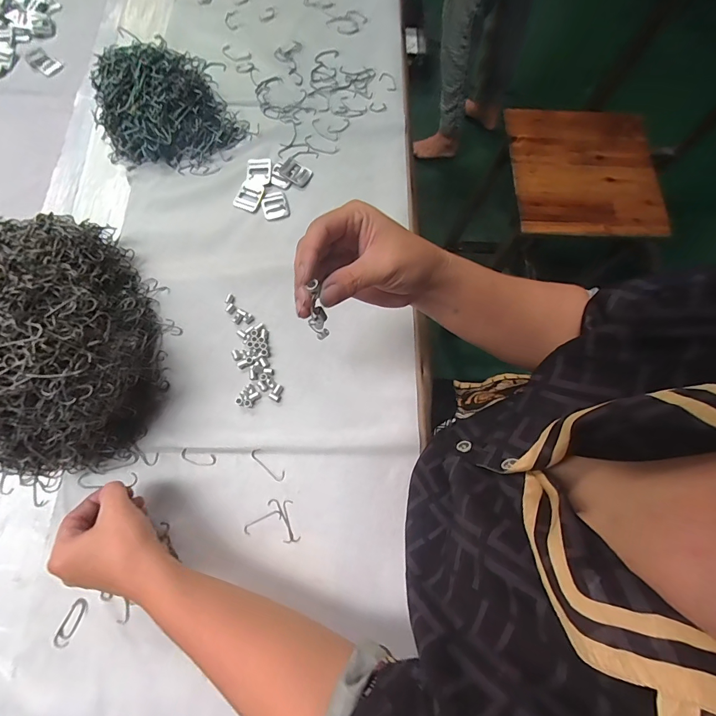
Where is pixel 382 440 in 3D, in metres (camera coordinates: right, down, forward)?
(0.028, 0.093, 0.423)

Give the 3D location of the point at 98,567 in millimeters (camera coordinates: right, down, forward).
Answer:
(-203, 164, 294)

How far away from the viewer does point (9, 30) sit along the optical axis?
0.572 metres

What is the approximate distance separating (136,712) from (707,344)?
54.9 centimetres

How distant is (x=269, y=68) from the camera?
1.877 ft

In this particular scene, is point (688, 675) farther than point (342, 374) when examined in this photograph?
No

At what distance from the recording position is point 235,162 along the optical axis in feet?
1.712

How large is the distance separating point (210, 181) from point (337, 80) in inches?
10.03

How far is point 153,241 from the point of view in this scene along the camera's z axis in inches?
19.14

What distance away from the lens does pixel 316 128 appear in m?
0.543

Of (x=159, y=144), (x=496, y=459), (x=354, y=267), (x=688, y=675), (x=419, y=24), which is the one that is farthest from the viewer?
(x=419, y=24)

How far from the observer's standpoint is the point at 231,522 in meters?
0.399

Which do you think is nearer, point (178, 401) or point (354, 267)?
point (354, 267)

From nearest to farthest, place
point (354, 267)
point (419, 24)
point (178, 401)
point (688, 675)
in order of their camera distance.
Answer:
point (688, 675) → point (354, 267) → point (178, 401) → point (419, 24)

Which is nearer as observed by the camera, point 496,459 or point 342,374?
point 496,459

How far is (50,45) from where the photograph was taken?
57.4 centimetres

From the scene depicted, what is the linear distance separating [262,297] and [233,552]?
0.290 m

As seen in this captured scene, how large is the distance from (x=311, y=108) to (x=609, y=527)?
2.011 feet

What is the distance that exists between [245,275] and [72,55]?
1.522 ft

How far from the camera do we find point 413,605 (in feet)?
0.879

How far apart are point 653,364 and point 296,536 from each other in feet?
1.150

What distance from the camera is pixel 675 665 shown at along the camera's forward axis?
0.448ft

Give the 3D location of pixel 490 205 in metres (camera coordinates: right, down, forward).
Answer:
(0.441, -0.506, 1.250)
